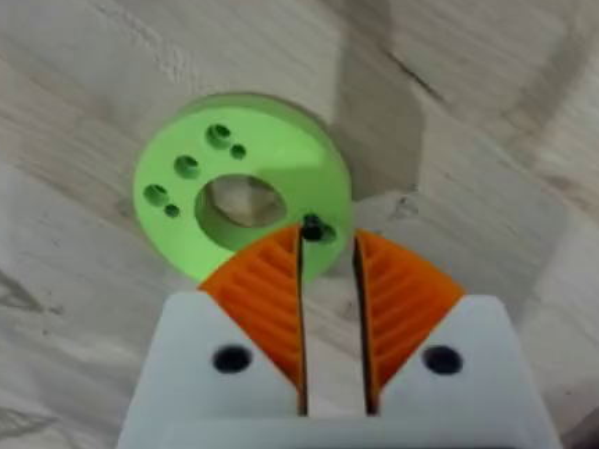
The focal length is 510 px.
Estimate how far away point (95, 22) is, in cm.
18.6
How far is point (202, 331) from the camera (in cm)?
14.7
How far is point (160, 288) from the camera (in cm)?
25.7
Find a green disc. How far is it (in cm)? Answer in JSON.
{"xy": [239, 134], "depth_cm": 18.7}
